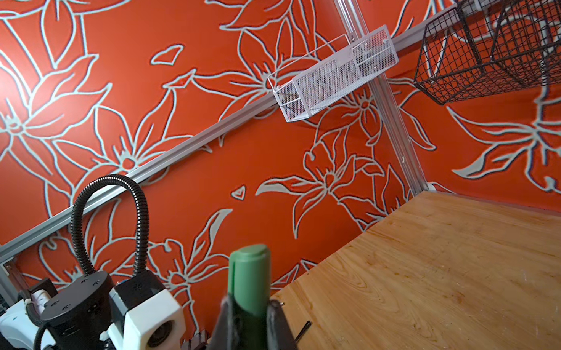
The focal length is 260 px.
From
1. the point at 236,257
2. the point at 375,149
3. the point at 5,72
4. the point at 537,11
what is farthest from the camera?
the point at 375,149

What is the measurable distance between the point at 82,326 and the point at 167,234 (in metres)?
0.444

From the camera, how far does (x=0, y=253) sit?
1.644 feet

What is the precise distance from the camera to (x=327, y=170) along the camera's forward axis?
0.756 metres

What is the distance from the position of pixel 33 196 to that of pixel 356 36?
893 millimetres

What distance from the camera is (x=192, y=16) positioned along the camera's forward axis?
605 millimetres

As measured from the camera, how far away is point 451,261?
535 millimetres

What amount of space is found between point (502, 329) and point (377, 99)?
22.00 inches

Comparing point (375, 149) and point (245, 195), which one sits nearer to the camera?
point (245, 195)

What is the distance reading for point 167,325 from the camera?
0.165 metres

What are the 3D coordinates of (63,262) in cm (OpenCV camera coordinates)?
(-51.8, 19.7, 56.0)

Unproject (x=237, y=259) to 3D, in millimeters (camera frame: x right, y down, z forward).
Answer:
(-15, 26, 85)

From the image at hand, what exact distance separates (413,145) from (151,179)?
0.732 metres

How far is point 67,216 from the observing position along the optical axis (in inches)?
21.06

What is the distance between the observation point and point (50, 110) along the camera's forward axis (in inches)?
20.66

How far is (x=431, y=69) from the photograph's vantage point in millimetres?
619

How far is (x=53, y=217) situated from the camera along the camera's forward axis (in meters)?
0.522

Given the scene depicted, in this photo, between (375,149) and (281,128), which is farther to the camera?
(375,149)

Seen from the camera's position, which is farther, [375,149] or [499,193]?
[375,149]

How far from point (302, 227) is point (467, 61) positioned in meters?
0.504

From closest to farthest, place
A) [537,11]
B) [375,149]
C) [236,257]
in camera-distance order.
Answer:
1. [236,257]
2. [537,11]
3. [375,149]

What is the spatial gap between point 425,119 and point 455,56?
177mm

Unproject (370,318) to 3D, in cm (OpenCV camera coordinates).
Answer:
(16.0, 24.6, 49.7)
